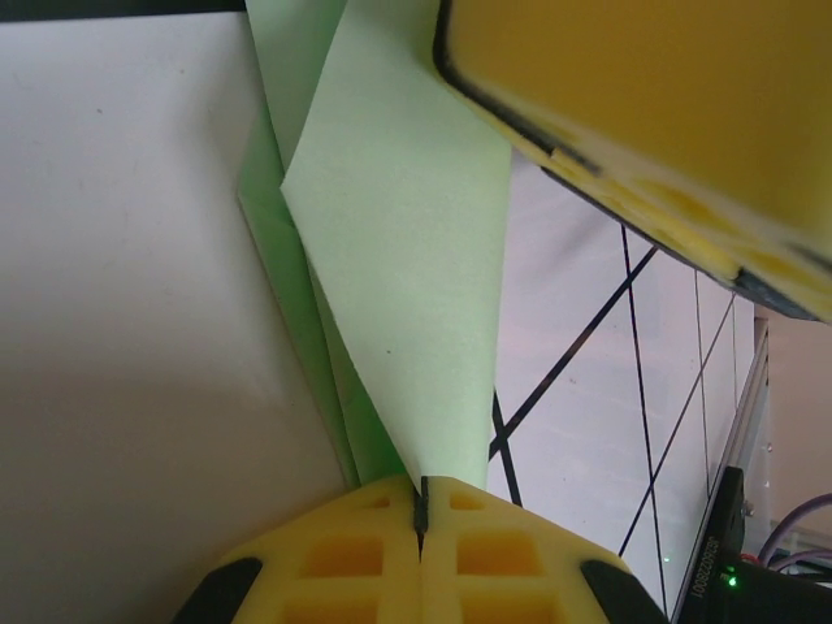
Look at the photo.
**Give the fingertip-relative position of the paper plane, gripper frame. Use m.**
left 0.003 m, then up 0.046 m, then forward 0.002 m

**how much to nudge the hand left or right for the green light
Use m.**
right 0.189 m

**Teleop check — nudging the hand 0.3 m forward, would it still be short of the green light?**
no

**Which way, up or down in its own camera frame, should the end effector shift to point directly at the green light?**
down

